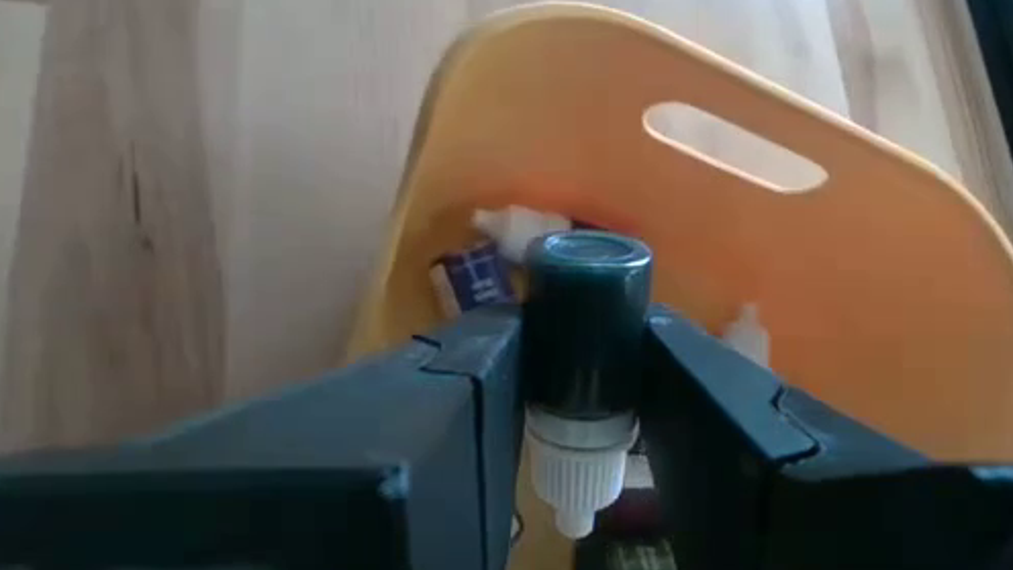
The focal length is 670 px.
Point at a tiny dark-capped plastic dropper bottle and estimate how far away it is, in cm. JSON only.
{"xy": [589, 264], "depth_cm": 9.1}
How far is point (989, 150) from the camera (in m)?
0.293
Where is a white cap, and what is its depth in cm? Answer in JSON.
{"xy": [576, 446], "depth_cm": 9.5}
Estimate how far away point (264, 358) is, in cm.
15.8
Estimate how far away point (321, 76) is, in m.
0.182
